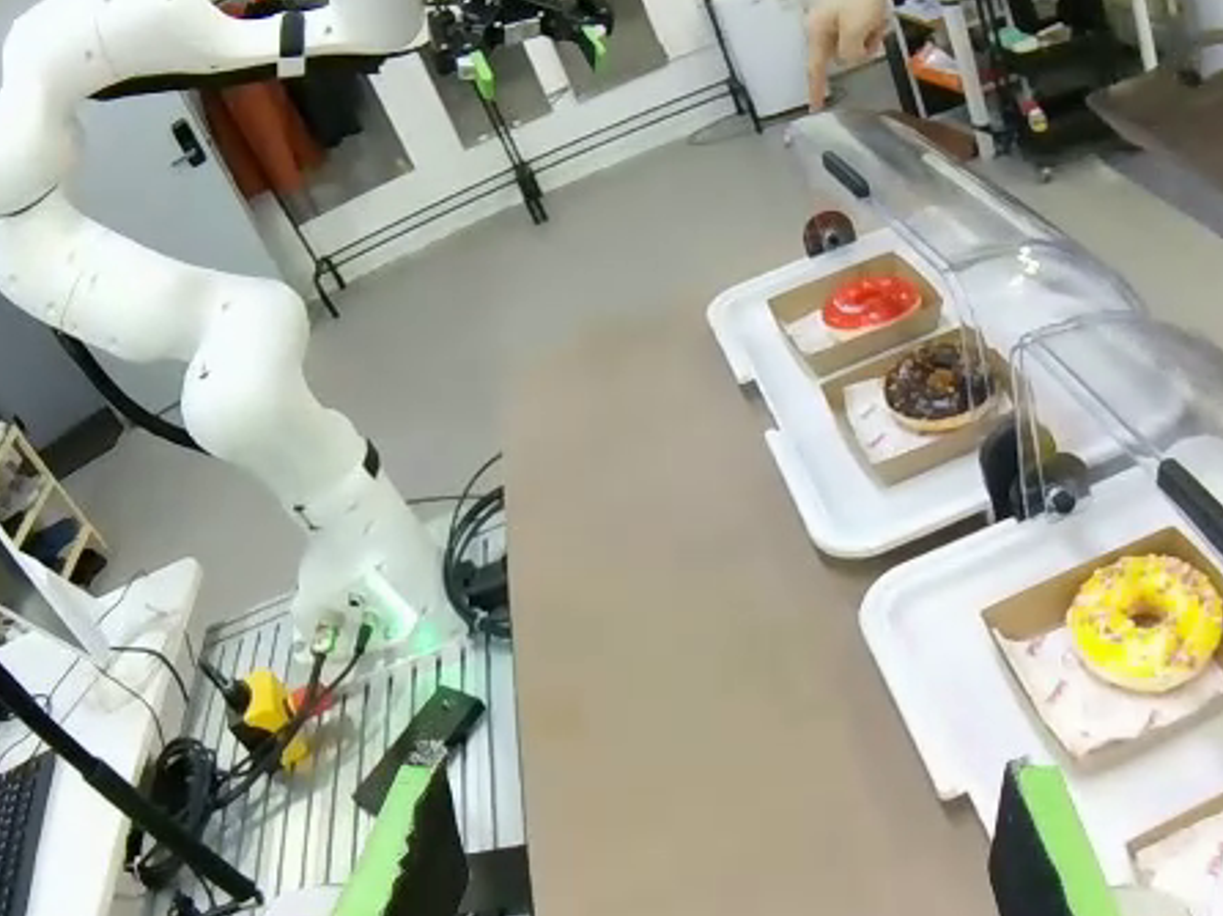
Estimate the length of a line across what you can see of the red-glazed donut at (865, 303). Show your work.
Real span ≈ 9.2 cm
Edges: (825, 309), (919, 294)
Apparent span = √((919 − 825)² + (309 − 294)²) = 95 px
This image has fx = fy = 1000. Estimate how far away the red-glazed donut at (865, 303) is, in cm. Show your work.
Depth = focal length × real span ÷ apparent span = 1000 × 9.2 ÷ 95 = 96.8 cm
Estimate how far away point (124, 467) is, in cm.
382.6
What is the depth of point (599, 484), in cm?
91.1
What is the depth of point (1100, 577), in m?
0.574
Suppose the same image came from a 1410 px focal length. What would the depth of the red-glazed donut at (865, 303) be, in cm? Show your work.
Depth = focal length × real span ÷ apparent span = 1410 × 9.2 ÷ 95 = 136.5 cm
